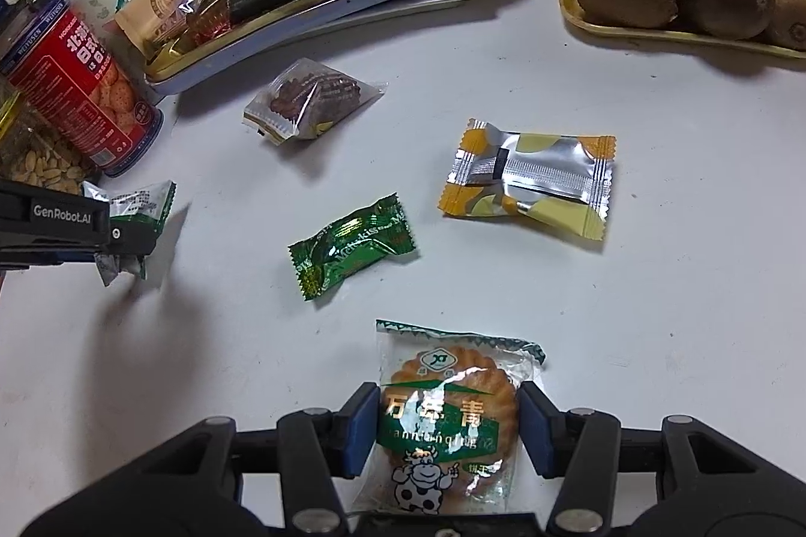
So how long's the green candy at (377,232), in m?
0.059 metres.
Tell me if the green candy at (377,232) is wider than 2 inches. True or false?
False.
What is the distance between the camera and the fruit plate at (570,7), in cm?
24.9 centimetres.
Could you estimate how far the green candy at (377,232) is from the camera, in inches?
7.9 inches.
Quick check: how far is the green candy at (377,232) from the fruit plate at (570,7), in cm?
20.1 centimetres.
